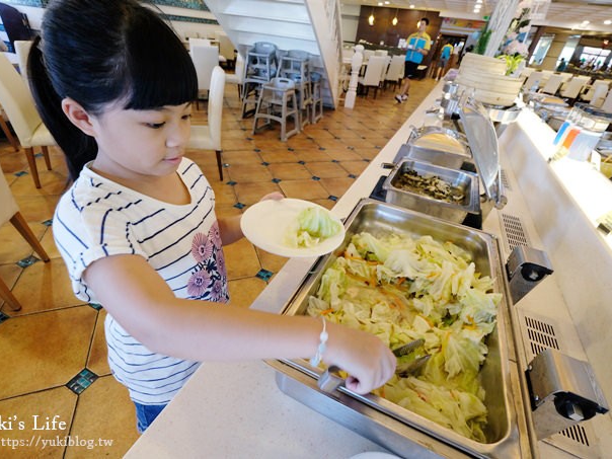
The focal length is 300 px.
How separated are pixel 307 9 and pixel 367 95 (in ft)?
18.4

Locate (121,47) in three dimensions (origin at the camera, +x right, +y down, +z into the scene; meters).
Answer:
(-0.34, -0.34, 0.55)

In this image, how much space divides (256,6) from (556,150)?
4.75 metres

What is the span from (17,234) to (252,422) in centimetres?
290

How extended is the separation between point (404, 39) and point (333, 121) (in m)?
13.5

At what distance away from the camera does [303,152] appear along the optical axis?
4649 millimetres

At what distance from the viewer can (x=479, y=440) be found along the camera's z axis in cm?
64

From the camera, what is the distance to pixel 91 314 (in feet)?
6.29

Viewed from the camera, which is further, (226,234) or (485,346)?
(226,234)

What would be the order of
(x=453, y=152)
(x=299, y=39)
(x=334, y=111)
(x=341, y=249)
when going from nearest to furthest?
(x=341, y=249)
(x=453, y=152)
(x=299, y=39)
(x=334, y=111)

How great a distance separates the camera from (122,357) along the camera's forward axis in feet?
2.93

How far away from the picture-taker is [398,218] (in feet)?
4.18

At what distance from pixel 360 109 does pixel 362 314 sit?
746cm

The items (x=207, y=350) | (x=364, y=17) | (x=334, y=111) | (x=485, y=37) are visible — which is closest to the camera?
(x=207, y=350)

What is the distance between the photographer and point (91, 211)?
60 cm

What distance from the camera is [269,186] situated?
360 cm

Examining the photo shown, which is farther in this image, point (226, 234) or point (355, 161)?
point (355, 161)

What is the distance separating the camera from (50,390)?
1536 millimetres

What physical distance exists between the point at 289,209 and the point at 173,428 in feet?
2.26

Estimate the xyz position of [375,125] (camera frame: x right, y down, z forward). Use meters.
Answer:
(1.50, -2.25, 6.44)

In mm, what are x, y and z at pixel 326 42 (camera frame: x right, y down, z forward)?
(351, -3152, 5025)

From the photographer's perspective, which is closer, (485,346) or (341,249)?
(485,346)

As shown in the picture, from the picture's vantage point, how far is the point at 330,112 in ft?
22.7
